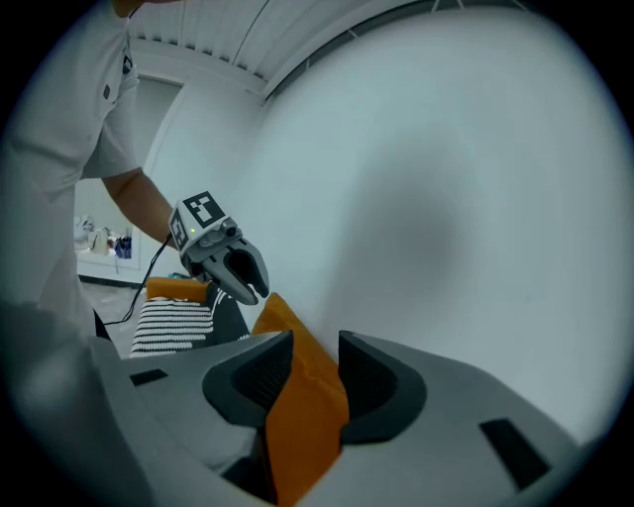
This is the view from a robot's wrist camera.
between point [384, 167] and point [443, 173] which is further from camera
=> Point [384, 167]
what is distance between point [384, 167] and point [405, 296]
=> 11.3 inches
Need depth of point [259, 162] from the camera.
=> 41.7 inches
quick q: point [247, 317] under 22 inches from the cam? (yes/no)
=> No
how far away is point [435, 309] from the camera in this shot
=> 8.1 inches
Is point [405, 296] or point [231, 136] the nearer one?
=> Point [405, 296]
